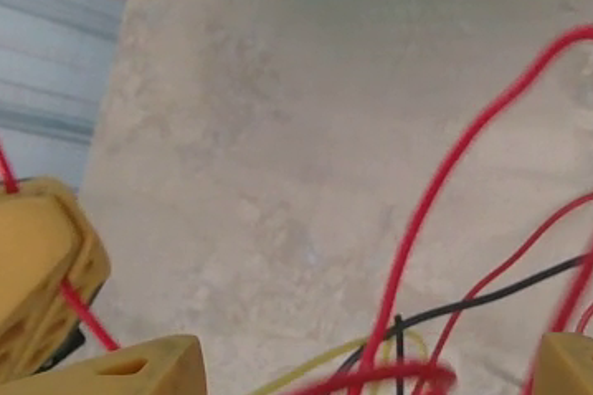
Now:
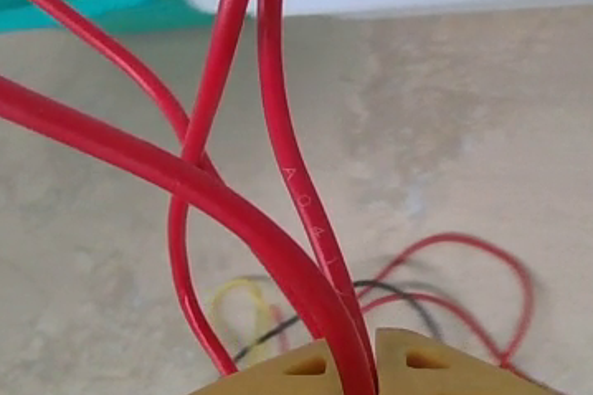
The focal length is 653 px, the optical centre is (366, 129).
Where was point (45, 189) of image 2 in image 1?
[202, 130]
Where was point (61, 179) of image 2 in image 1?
[219, 120]
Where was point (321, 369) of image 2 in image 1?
on the gripper
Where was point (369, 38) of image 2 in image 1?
out of view
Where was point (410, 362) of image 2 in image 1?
on the gripper
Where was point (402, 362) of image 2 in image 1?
on the gripper
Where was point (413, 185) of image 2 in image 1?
out of view
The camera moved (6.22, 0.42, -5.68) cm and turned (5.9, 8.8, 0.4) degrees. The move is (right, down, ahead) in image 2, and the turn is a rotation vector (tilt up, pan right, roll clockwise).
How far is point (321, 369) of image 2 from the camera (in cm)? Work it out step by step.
Same point in image 1: it moves with the camera, so can't triangulate
Depth by eye ≈ 8.2 cm
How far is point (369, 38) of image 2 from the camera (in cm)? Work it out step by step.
Same point in image 1: out of view, so can't triangulate
Depth by eye ≈ 40.1 cm
